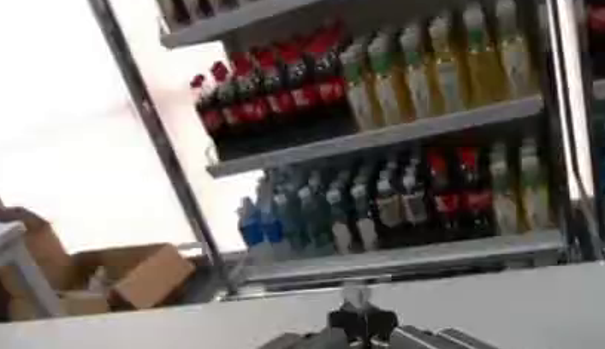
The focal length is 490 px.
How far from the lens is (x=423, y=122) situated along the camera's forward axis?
44.15 inches

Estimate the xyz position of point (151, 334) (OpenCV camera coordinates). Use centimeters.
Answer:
(-15.5, 16.6, 51.2)

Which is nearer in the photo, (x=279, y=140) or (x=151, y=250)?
(x=279, y=140)

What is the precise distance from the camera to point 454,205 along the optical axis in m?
1.166

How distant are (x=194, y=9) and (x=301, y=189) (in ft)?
1.743

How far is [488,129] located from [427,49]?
0.288m

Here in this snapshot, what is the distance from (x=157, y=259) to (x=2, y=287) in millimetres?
714

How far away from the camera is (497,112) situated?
41.27 inches

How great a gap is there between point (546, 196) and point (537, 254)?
0.454 feet

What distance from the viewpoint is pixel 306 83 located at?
1237 millimetres

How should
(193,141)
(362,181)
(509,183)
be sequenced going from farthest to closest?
(193,141), (362,181), (509,183)

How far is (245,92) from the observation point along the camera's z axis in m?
1.304

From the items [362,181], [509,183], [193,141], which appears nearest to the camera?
[509,183]

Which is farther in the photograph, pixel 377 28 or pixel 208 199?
pixel 208 199

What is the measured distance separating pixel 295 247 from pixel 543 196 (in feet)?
2.207

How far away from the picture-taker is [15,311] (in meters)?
2.281

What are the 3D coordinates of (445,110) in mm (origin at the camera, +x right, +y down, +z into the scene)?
(331, -146, 1121)

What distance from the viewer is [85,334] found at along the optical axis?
567 millimetres

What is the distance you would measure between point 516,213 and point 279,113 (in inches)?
24.91

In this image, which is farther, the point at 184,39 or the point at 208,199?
the point at 208,199

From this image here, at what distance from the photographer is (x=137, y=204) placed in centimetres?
248.7

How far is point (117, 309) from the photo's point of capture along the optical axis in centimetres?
210.3

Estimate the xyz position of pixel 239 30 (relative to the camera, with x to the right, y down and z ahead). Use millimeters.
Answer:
(-188, -439, 1579)
